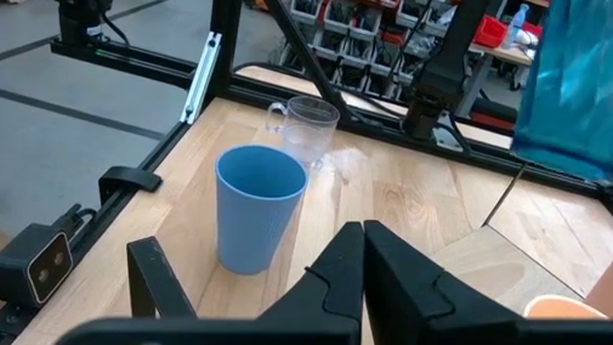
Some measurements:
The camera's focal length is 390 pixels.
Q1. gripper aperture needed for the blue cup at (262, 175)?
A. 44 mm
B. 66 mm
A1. B

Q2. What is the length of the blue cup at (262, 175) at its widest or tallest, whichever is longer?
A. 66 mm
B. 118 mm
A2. B

